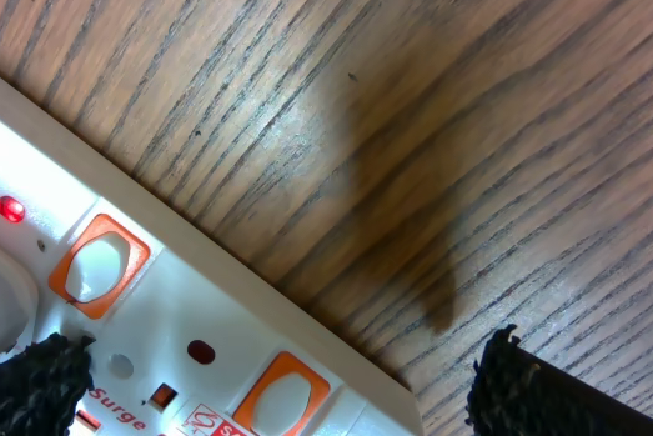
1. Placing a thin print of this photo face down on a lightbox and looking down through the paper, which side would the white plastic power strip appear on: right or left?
Right
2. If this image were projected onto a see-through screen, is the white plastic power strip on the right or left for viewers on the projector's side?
Left
